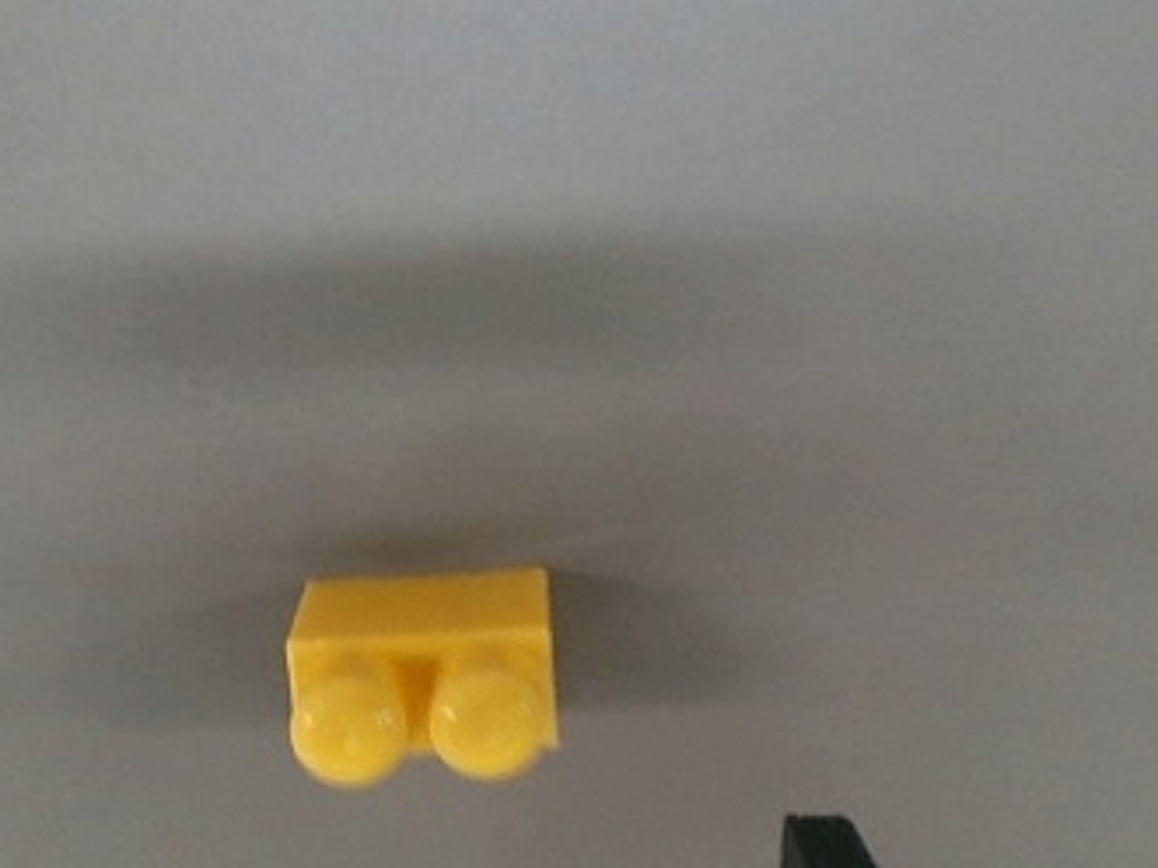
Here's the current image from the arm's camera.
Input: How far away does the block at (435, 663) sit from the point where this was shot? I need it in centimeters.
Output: 32.7 cm
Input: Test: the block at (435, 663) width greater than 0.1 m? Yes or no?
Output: no
